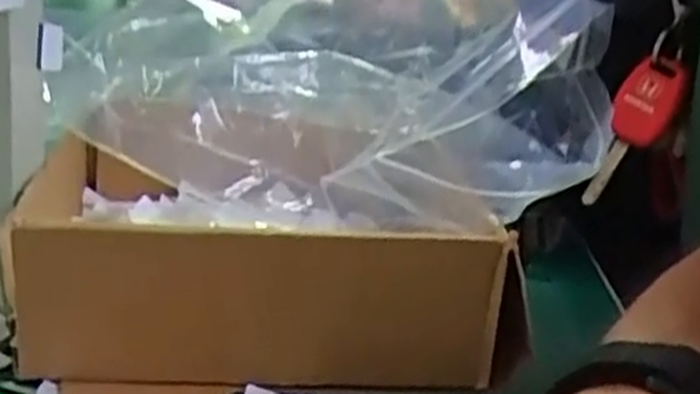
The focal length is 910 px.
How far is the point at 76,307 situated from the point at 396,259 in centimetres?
13.0

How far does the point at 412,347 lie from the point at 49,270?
6.04 inches

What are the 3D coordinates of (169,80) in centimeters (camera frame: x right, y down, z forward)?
(-10.1, -6.5, 51.0)

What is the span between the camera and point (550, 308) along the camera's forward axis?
537mm

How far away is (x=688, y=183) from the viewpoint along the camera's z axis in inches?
21.61

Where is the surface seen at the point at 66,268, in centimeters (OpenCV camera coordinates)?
(-11.0, 2.8, 35.3)

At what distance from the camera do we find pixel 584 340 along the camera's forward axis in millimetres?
540

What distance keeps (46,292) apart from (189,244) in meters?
0.061

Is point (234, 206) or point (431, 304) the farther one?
point (234, 206)

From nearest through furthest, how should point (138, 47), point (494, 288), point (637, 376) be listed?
1. point (637, 376)
2. point (494, 288)
3. point (138, 47)

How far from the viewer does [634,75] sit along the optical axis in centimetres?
53.7

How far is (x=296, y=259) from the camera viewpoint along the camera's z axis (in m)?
0.363

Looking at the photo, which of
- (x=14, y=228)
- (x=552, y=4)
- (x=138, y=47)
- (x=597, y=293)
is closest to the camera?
(x=14, y=228)

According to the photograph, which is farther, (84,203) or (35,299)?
(84,203)

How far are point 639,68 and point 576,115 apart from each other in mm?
46

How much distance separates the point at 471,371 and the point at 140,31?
24.0cm

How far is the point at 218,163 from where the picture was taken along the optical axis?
466 mm

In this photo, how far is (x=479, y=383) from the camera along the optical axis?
15.55 inches

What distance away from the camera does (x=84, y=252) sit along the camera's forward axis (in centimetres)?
35.0

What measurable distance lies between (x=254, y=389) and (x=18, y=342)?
0.097m

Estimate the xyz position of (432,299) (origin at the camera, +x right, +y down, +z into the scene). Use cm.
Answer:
(3.5, 4.3, 38.6)

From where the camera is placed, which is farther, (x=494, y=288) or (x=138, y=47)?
(x=138, y=47)

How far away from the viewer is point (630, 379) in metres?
0.263
